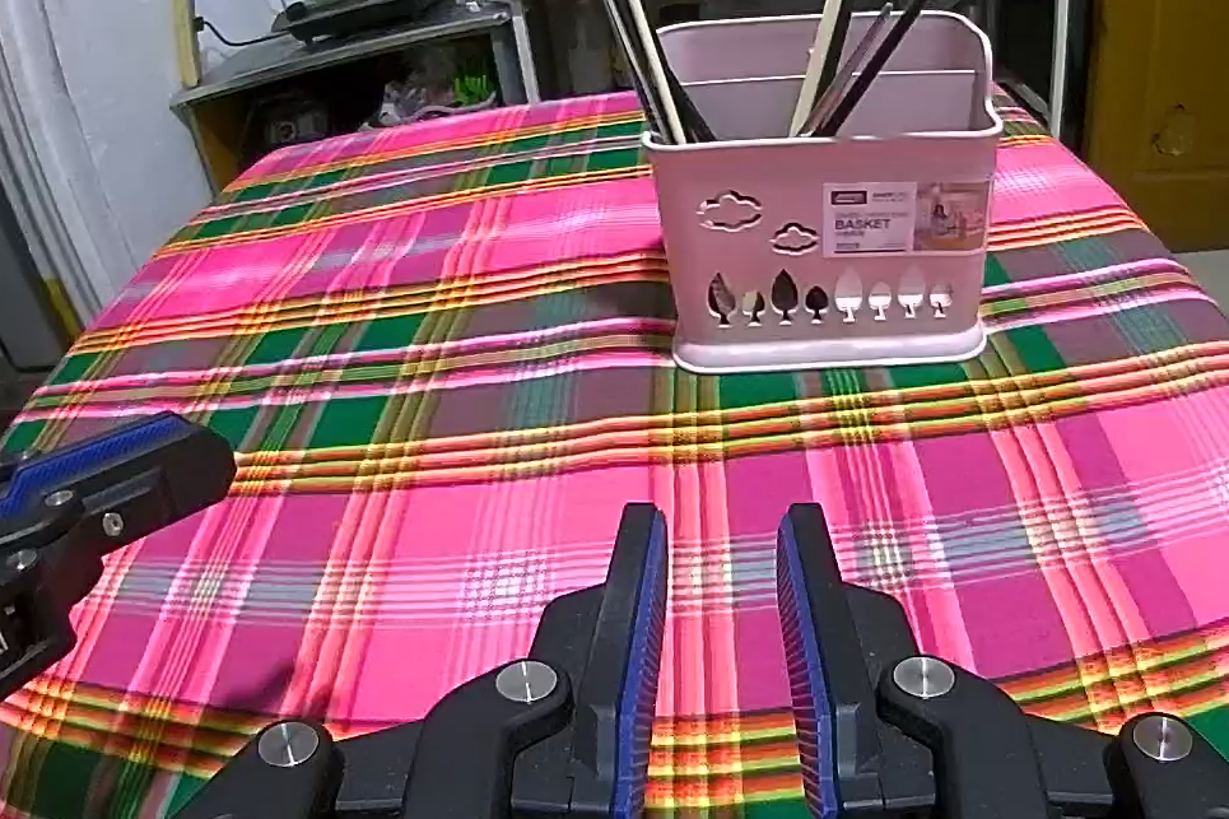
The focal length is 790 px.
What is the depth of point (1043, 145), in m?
0.535
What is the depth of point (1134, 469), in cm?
28.5
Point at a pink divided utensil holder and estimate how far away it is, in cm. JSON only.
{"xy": [850, 246], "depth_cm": 32.7}
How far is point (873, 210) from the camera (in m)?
0.316
